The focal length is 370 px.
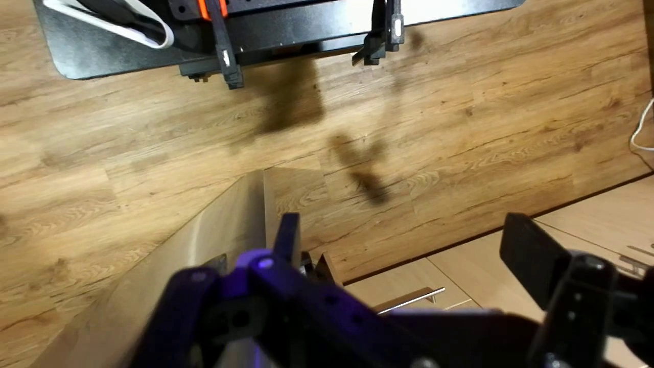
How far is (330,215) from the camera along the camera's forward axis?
131.9 cm

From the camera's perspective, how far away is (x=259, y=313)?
114 mm

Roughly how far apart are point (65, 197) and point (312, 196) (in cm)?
76.4

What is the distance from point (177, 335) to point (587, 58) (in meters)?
1.70

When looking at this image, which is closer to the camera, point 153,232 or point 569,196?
point 153,232

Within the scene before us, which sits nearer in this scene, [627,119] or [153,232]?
[153,232]

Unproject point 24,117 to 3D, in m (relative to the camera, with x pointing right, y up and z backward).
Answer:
(-0.881, 0.195, -1.083)

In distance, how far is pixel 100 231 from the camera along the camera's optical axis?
46.75 inches

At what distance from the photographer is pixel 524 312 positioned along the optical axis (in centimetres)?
90.2

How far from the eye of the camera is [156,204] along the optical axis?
120.2 cm

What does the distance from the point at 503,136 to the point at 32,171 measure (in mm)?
1553

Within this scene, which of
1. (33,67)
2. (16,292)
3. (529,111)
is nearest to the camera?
(33,67)

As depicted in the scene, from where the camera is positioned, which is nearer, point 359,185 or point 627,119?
point 359,185

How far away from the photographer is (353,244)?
4.442 feet

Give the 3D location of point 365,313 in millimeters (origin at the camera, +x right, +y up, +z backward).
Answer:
(8, -30, -87)

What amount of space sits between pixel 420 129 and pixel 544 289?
123.4 cm

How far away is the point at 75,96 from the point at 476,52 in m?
1.28

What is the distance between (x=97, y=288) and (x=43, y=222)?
0.864 feet

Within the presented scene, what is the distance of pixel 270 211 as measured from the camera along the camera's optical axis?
660 millimetres

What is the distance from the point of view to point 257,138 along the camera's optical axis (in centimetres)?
122.0

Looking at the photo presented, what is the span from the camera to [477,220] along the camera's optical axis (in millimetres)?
1427

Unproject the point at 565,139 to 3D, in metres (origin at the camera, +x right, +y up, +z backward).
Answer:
(0.900, 0.172, -1.431)

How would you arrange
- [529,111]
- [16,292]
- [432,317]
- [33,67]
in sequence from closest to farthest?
[432,317]
[33,67]
[16,292]
[529,111]
